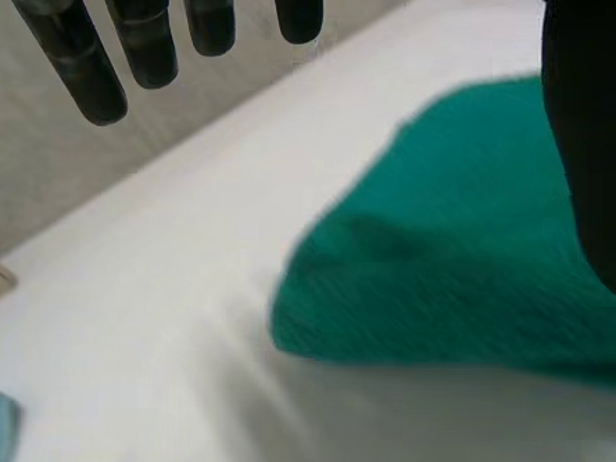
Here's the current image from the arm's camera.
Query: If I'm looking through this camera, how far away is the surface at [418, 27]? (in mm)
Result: About 653 mm from the camera.
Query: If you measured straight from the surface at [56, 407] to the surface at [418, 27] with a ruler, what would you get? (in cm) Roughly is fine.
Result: That's roughly 56 cm.
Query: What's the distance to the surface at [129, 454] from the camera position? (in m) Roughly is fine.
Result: Its depth is about 0.24 m.
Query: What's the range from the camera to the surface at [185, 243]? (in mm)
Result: The camera is 415 mm from the surface at [185, 243].
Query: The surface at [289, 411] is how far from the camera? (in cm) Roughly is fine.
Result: About 22 cm from the camera.
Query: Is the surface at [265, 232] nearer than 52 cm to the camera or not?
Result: Yes.
